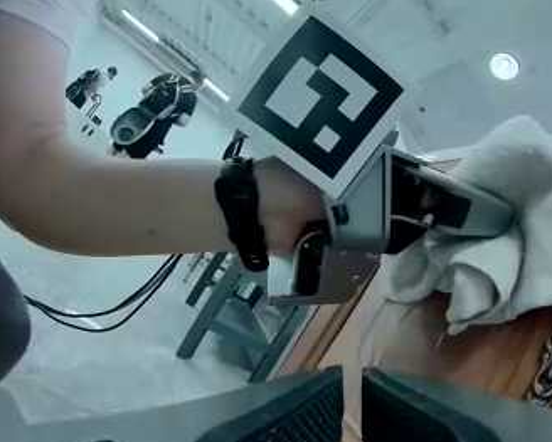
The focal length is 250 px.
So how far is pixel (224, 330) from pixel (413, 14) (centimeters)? around 295.7 cm
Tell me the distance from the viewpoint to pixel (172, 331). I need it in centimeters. around 116.0 cm
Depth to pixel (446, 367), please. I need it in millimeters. around 138 mm
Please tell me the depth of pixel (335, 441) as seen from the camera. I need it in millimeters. around 87 mm
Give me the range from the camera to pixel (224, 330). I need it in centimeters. around 100.6 cm
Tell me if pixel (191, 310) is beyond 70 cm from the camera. yes
